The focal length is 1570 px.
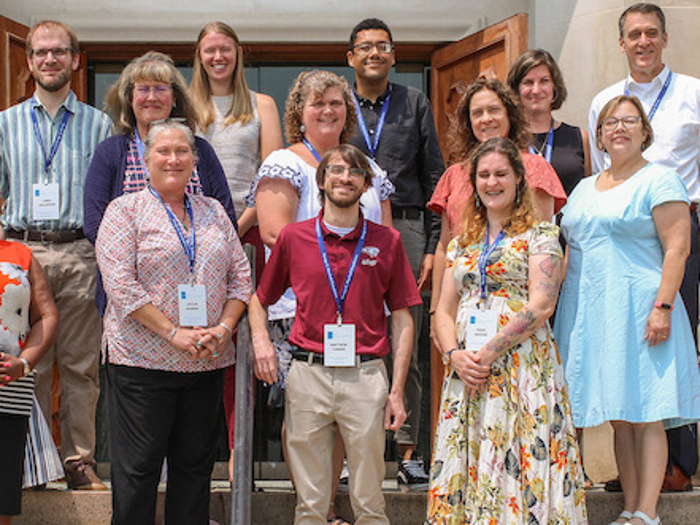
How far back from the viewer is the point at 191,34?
983 cm

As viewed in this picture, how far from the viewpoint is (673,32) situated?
9.34 meters

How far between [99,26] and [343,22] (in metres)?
1.53

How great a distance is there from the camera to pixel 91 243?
20.6ft

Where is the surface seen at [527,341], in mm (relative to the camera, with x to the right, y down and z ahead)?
(628, 281, 5638)

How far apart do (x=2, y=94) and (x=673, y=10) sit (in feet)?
13.0

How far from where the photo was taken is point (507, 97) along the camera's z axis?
6272mm

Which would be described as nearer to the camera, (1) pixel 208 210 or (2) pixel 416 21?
(1) pixel 208 210

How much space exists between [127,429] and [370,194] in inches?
54.6

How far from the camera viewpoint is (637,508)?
6.10m

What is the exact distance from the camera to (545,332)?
5.72 m

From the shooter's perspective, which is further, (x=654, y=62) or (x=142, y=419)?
(x=654, y=62)

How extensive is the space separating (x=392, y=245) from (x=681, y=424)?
55.2 inches

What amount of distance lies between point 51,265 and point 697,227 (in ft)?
8.83

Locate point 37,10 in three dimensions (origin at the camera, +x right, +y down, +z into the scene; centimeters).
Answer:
(-197, -159, 979)

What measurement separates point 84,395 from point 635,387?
2.16m

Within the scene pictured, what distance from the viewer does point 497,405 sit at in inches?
218

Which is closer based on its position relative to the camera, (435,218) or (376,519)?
(376,519)

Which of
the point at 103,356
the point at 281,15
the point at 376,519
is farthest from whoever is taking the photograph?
the point at 281,15

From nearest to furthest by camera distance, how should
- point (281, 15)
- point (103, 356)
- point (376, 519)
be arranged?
point (376, 519) → point (103, 356) → point (281, 15)

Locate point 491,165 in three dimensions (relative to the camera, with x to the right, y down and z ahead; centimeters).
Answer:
(50, -35, 567)

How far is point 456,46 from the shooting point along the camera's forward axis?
9737 millimetres

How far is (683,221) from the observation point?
606 cm
